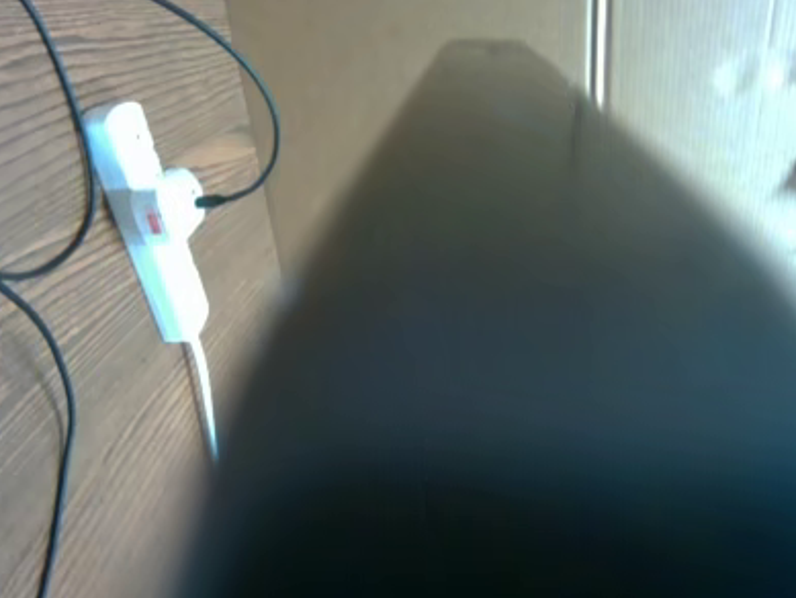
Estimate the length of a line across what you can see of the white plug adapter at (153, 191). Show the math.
Real size ≈ 19.8 cm
Endpoints: (118, 105), (205, 320)
Apparent size = √((205 - 118)² + (320 - 105)²) = 232 px
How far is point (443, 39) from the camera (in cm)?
79.2
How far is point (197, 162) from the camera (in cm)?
68.2
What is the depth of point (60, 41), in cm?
47.4
